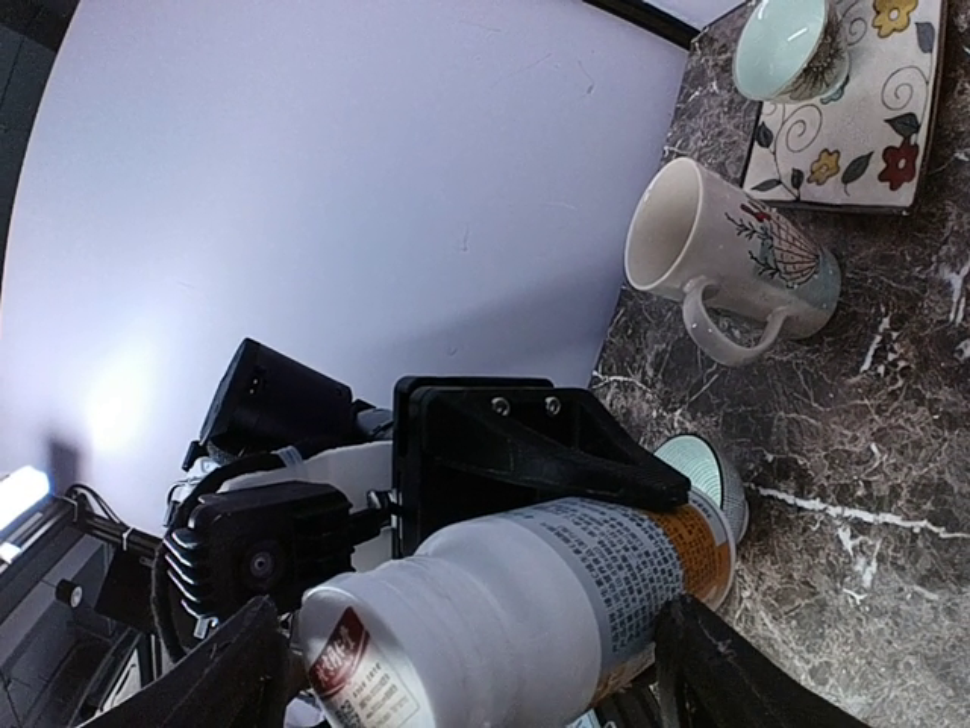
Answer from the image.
Would the white mug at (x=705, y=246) appear on the right or left if this photo were shown mirrored? -> left
If the two were slid sideways, each keeping its distance from the camera, until they overlapped in the picture, which of the white mug or the bottle at (x=520, y=613) would be partly hidden? -> the white mug
If a vertical crop line were drawn between the bottle at (x=520, y=613) and the white mug, which side, left or right, should you keep to retain the white mug? -> right
If y coordinates were measured upward from the bottom edge of the photo, which of the bottle at (x=520, y=613) or the white mug would have the smaller y? -> the bottle
Someone ordered these by distance from the lens, farthest first: the white mug, then the bottle at (x=520, y=613). Is that correct or wrong? -> correct
